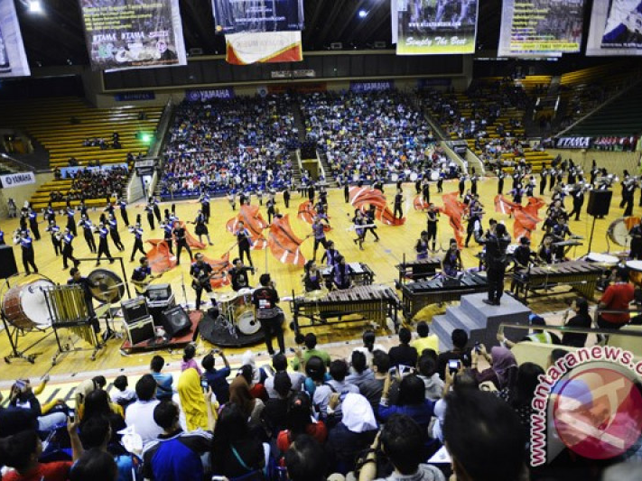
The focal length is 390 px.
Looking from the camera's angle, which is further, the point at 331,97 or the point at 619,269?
the point at 331,97

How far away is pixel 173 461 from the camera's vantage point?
284 cm

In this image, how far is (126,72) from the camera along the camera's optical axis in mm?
34156

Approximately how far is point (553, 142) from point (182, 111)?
3245cm

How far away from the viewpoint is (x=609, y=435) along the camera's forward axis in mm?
2144

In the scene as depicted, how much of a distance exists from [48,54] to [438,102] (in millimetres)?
34244

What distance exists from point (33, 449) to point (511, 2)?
17203 mm

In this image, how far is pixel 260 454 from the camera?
9.65 ft

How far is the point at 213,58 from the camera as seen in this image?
35.0 meters

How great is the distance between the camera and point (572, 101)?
37.3 metres

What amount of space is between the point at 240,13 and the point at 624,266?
40.9ft

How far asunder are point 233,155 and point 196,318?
2518 centimetres

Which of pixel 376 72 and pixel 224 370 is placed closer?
pixel 224 370

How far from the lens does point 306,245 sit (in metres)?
14.5

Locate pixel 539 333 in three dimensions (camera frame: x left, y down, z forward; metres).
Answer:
(-3.12, 1.33, 5.70)

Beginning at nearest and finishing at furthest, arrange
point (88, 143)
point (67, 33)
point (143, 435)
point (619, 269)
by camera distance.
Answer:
point (143, 435) → point (619, 269) → point (67, 33) → point (88, 143)

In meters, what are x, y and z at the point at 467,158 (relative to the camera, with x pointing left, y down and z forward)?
(-12.27, -6.91, 33.28)

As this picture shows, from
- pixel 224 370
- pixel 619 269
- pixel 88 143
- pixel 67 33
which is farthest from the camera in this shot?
pixel 88 143

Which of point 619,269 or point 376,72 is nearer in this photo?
point 619,269

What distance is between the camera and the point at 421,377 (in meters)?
3.94

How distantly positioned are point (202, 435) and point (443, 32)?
15.4m

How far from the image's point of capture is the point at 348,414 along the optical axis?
3.33 metres

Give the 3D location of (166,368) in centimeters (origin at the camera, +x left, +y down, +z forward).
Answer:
(277, 229, 691)
